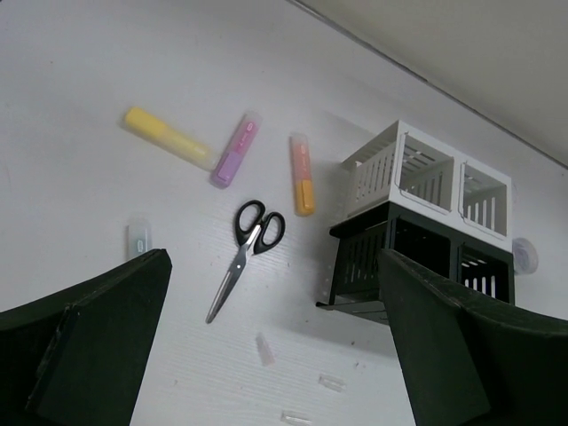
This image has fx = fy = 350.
Prompt: How far is the orange pen @ (298, 141) laterally from where the fingertips are?
Response: 2.4 cm right

Prompt: What is the depth gap between the gripper fingertips and the orange pen @ (298, 141), along the approach direction only?
Response: around 30.8 cm

